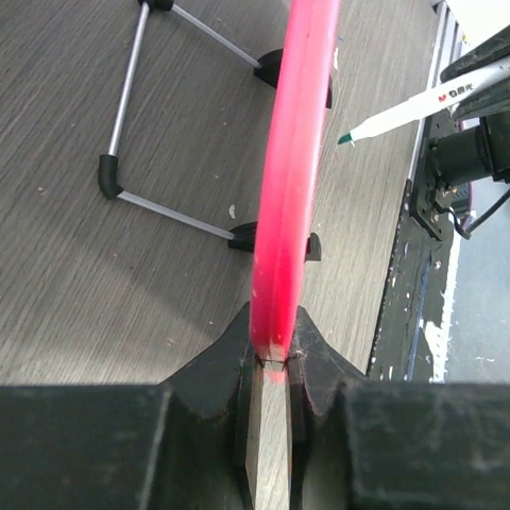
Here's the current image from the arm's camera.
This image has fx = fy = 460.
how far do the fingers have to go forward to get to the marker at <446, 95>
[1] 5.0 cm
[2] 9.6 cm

[2]

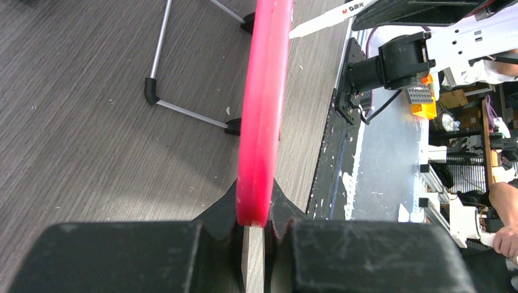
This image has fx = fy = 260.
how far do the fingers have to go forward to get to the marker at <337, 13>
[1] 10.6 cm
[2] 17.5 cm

[1]

